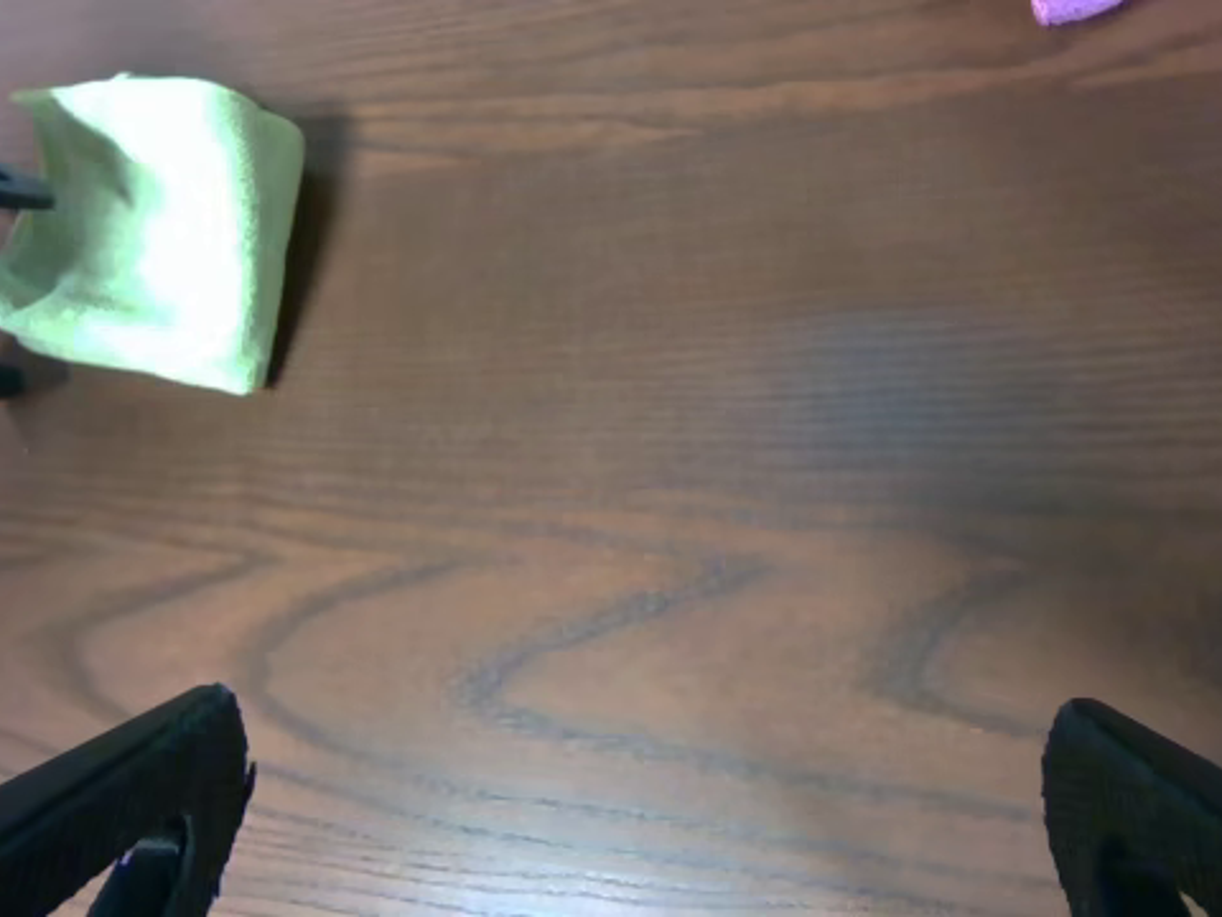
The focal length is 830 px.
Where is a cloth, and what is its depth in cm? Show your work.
Location: (131, 278)
Edge pixels: (98, 364), (153, 79)
Span in pixels = √((153 - 98)² + (364 - 79)²) = 290 px
Physical span ≈ 11.9 cm
Distance from the camera = focal length · physical span / span in pixels = 830 · 11.9 / 290 = 34.1 cm
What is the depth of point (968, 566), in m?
0.257
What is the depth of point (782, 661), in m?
0.262
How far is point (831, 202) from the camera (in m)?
0.312
